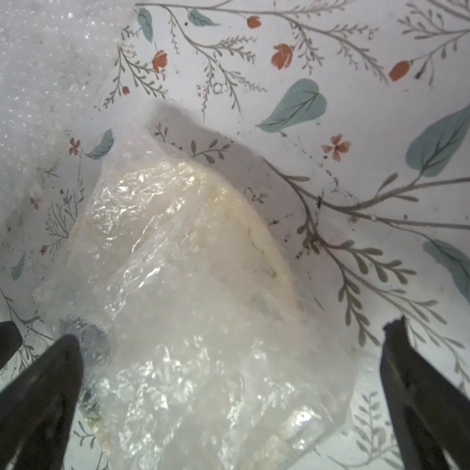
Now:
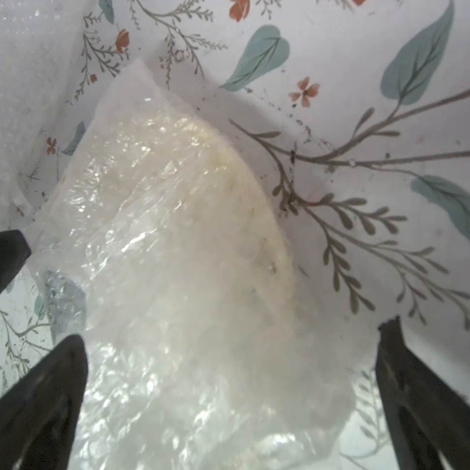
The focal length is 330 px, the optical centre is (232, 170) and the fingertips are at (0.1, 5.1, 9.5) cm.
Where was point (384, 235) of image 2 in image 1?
[395, 284]
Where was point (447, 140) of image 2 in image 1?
[458, 213]
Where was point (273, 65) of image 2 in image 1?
[309, 117]
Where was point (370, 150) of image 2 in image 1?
[390, 209]
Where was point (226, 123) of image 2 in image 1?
[258, 160]
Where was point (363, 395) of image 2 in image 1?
[362, 415]
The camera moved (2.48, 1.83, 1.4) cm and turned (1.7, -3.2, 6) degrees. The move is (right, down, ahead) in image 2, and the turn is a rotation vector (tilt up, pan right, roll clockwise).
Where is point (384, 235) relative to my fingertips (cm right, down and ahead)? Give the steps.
Same point in image 1: (395, 284)
Lens distortion: small
With the camera's turn undone = (395, 284) rotated by (-1.7, 3.2, -6) degrees = (433, 279)
Shift in x = 433 - 384 = 49 px
Pixels from centre = 433 - 232 = 201 px
Depth = (focal length * move right - pixels from centre * move ahead) / shift = (330 * 2.48 - 201 * 1.4) / 49 = (818.4 - 281.4) / 49 = 537 / 49 = 11.0 cm
Right of the camera ~ 5.1 cm
Down from the camera ~ 2.0 cm
Offset = (right, down, depth) - fingertips = (5.1, 2.0, 11.0) - (0.1, 5.1, 9.5) = (5.0, -3.1, 1.5) cm
Between the fingers? no
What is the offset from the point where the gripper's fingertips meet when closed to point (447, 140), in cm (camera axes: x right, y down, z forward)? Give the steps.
Same point in image 1: (458, 213)
Lens distortion: small, but non-square pixels can throw off triangulation
Estimated depth ~ 10.5 cm
Right of the camera = (x - centre x) * depth / focal length = (447 - 232) * 10.5 / 330 = 6.8 cm
Down from the camera = (y - centre y) * depth / focal length = (140 - 170) * 10.5 / 330 = -1.0 cm
Offset = (right, down, depth) - fingertips = (6.8, -1.0, 10.5) - (0.1, 5.1, 9.5) = (6.7, -6.1, 1.0) cm
Between the fingers? no
